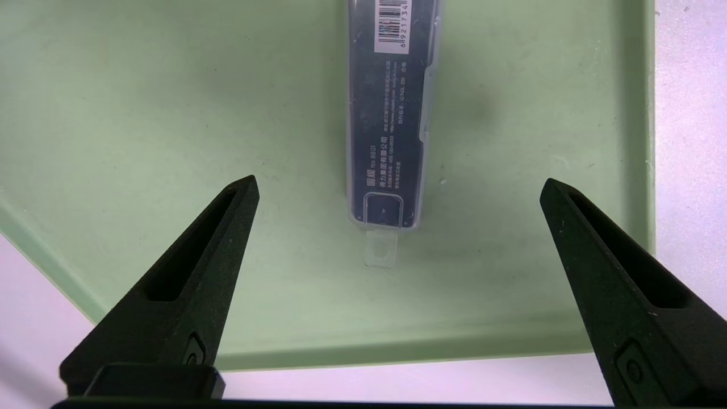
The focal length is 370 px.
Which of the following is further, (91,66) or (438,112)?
(91,66)

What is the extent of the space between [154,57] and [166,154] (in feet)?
0.172

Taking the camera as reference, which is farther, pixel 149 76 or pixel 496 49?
pixel 149 76

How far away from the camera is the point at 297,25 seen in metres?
0.156

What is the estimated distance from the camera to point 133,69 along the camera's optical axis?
0.600 feet

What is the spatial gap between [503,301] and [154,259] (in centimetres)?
23.3

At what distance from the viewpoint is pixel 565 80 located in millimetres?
146

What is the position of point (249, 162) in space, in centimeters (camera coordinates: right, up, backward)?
(-6.3, 2.4, -19.7)

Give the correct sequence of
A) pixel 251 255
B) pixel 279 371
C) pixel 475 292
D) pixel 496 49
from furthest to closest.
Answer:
pixel 279 371 > pixel 251 255 > pixel 475 292 > pixel 496 49

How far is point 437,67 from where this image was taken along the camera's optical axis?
0.154 m

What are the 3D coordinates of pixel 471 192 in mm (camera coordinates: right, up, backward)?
(51, 7, -179)

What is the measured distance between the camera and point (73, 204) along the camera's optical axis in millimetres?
246

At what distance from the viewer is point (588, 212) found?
9.8 cm

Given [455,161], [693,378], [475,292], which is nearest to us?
[693,378]

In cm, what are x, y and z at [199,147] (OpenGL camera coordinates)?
(-9.0, 3.2, -19.9)

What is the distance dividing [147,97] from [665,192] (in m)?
0.252

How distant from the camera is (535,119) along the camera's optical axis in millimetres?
156

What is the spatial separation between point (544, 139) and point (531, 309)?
103 mm

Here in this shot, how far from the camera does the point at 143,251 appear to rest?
0.838 feet

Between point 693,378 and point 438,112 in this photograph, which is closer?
point 693,378

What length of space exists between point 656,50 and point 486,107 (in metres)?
0.062

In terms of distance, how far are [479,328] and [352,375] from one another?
11.2 cm

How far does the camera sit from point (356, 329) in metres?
0.251
